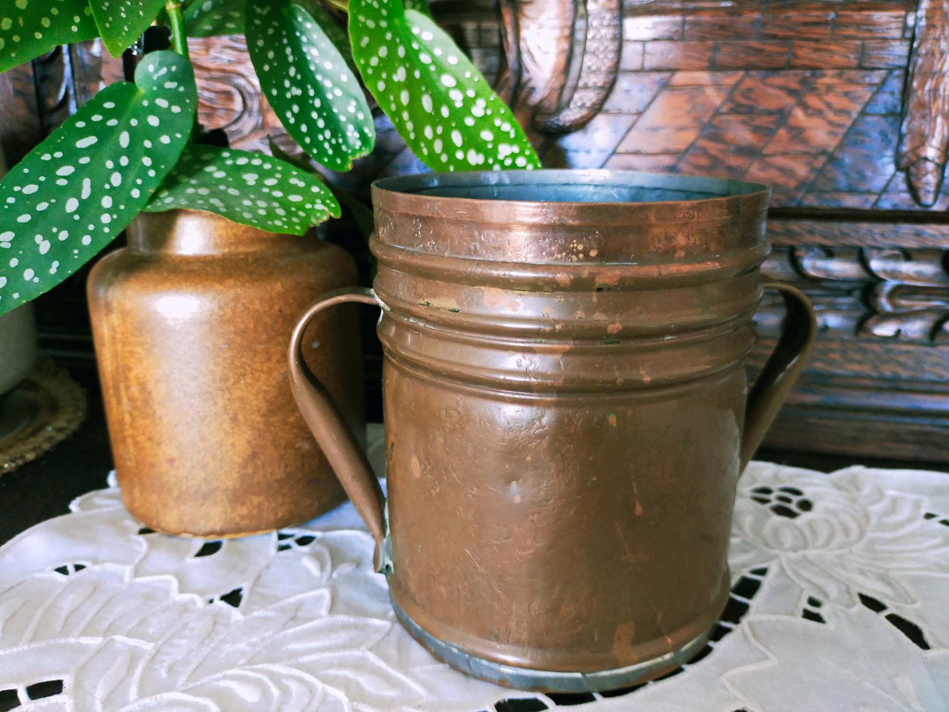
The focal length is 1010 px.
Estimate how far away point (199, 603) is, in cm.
39.7
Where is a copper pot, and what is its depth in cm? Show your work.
Position in the image: (562, 414)
Endpoints: (532, 687), (585, 171)
Size in pixels = sqrt((585 - 532)**2 + (687 - 171)**2) = 519 px
True size ~ 17.5 cm
Distance = focal length * true size / size in pixels = 1010 * 17.5 / 519 = 34.1 cm
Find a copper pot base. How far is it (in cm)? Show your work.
Position in the image: (551, 676)
Endpoints: (409, 633), (693, 656)
Size in pixels = sqrt((693 - 409)**2 + (656 - 633)**2) = 285 px
True size ~ 10.0 cm
Distance = focal length * true size / size in pixels = 1010 * 10.0 / 285 = 35.4 cm
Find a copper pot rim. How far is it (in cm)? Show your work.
Position in the image: (568, 210)
Endpoints: (372, 196), (767, 199)
Size in pixels = sqrt((767 - 372)**2 + (199 - 196)**2) = 395 px
True size ~ 12.8 cm
Distance = focal length * true size / size in pixels = 1010 * 12.8 / 395 = 32.7 cm
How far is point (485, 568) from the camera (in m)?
0.349
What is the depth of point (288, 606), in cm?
39.7
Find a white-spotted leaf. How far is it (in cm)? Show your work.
Position in the image: (246, 191)
Endpoints: (168, 177), (339, 206)
Size in pixels = sqrt((339 - 168)**2 + (206 - 177)**2) = 173 px
True size ~ 6.9 cm
Distance = focal length * true size / size in pixels = 1010 * 6.9 / 173 = 40.3 cm
